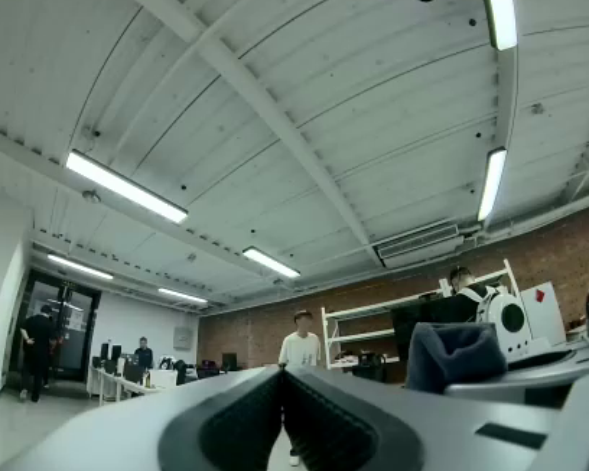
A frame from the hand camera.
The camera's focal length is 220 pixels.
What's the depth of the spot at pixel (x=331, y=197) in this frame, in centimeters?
228 cm
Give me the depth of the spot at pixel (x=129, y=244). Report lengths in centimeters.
306 cm
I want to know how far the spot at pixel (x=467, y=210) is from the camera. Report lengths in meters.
2.96 m
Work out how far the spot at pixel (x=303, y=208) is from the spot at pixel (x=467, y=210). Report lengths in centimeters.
259 cm
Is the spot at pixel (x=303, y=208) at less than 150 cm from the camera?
No
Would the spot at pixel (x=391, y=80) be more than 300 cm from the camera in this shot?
No
